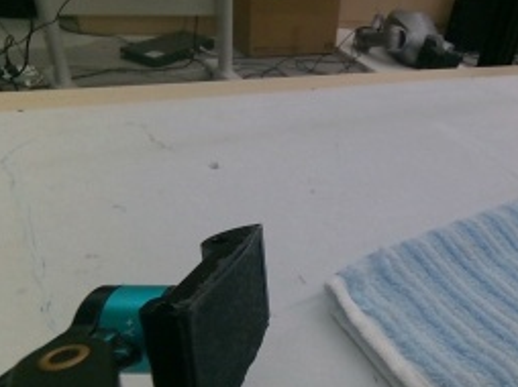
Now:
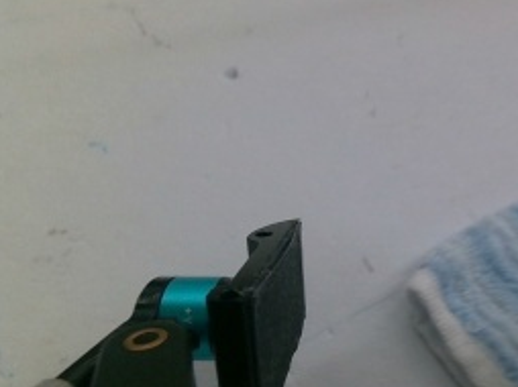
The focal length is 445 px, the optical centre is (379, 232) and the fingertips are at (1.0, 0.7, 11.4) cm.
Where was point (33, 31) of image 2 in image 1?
[75, 138]
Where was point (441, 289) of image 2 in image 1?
[347, 288]
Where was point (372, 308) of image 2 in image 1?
[303, 304]
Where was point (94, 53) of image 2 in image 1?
[117, 152]
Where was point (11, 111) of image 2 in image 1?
[59, 185]
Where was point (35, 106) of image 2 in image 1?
[76, 183]
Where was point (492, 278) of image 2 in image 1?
[382, 282]
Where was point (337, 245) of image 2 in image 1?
[281, 268]
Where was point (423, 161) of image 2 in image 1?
[343, 217]
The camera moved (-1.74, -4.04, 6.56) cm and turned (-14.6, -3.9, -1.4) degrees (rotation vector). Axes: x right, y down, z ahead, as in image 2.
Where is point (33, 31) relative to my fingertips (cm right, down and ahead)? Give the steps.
Same point in image 1: (75, 138)
Lens distortion: small
With the camera's turn undone = (75, 138) rotated by (14.6, 3.9, 1.4) degrees = (96, 10)
Parallax in x = 96 - 33 = 63 px
Pixels from centre = 96 - 379 = -283 px
Depth = (focal length * move right - pixels from centre * move ahead) / parallax = (445 * (-1.74) - (-283) * 6.56) / 63 = (-774.3 - (-1856.48)) / 63 = 1082.18 / 63 = 17.2 cm
Right of the camera: about -13.5 cm
Down from the camera: about -7.9 cm
Offset = (right, down, depth) - fingertips = (-13.5, -7.9, 17.2) - (1.0, 0.7, 11.4) = (-14.5, -8.6, 5.8) cm
Between the fingers? no
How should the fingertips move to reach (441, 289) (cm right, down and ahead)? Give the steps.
Same point in image 1: (347, 288)
Lens distortion: small
With the camera's turn undone = (347, 288) rotated by (14.6, 3.9, 1.4) degrees = (378, 174)
Parallax in y = 174 - 289 = -115 px
Pixels from centre = 174 - 232 = -58 px
Depth = (focal length * move down - pixels from centre * move ahead) / parallax = (445 * (-4.04) - (-58) * 6.56) / (-115) = (-1797.8 - (-380.48)) / (-115) = -1417.32 / (-115) = 12.3 cm
Right of the camera = (x - centre x) * depth / focal length = (441 - 379) * 12.3 / 445 = 1.7 cm
Down from the camera = (y - centre y) * depth / focal length = (289 - 232) * 12.3 / 445 = 1.6 cm
Offset = (right, down, depth) - fingertips = (1.7, 1.6, 12.3) - (1.0, 0.7, 11.4) = (0.7, 0.9, 0.9) cm
Between the fingers? maybe
